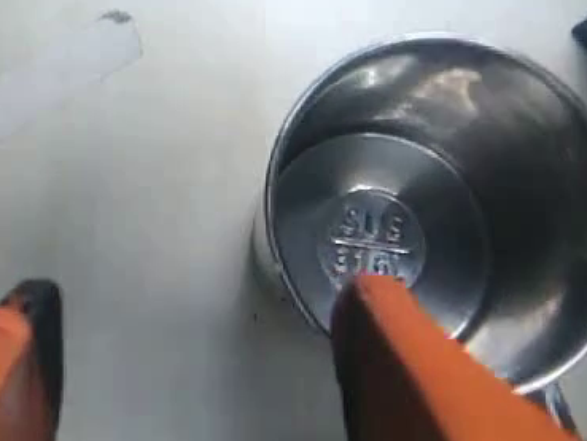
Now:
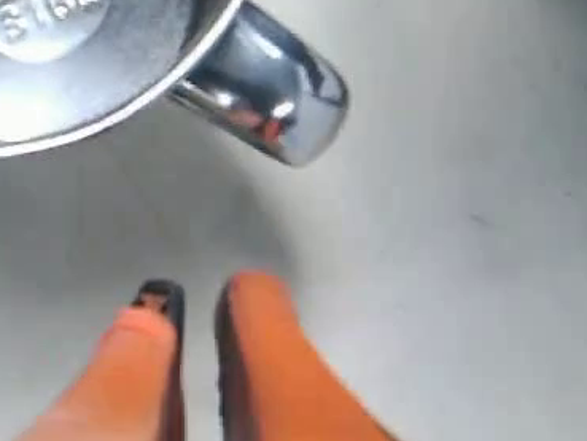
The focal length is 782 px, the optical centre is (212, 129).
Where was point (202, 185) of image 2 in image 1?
hidden
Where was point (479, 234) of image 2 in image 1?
out of view
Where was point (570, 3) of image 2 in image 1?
out of view
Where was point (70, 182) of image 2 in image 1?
hidden
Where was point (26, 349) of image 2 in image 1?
out of view
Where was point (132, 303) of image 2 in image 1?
on the gripper
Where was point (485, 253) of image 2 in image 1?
out of view
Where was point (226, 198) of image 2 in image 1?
out of view
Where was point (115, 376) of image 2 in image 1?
on the gripper
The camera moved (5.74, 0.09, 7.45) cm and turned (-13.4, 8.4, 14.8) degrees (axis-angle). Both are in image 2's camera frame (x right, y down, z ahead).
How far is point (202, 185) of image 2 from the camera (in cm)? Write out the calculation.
Match in image 1: hidden, so can't triangulate
Estimated depth: about 18.6 cm
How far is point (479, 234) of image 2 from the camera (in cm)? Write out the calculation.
Match in image 1: out of view, so can't triangulate
Estimated depth: about 19.3 cm
